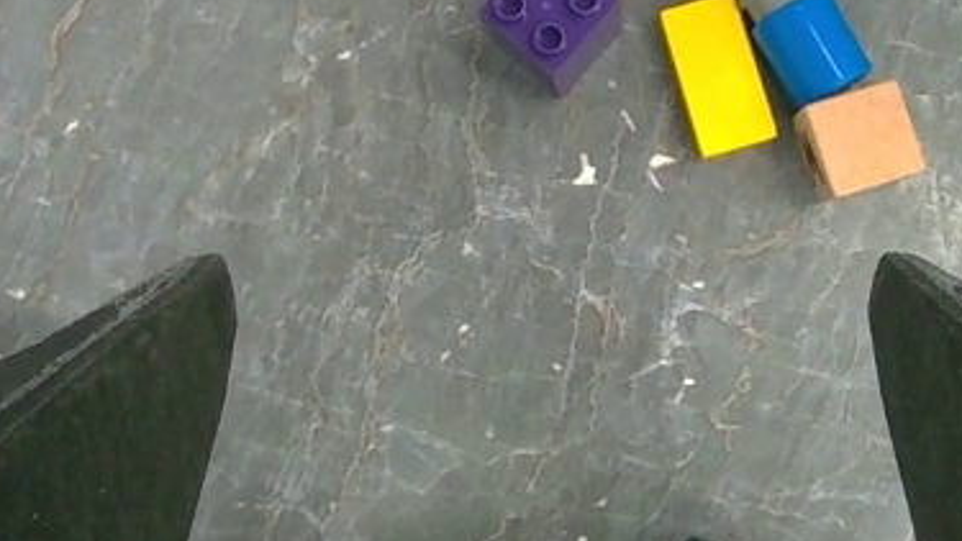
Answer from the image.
Would the horizontal pixel coordinate of the centre be larger than that of the tan wooden block near [860, 144]? Answer: no
Would shoving the yellow block near [709, 39] rightward bring it closer to the middle of the picture? Answer: no
If the arm must stay on the far side of the tan wooden block near [860, 144] from the yellow block near [709, 39], which side of the tan wooden block near [860, 144] should it be on, right or left? Answer: right
With a gradient filter shading the upper part of the frame, which of the purple brick near [550, 14] or the tan wooden block near [860, 144] receives heavier shading? Answer: the purple brick
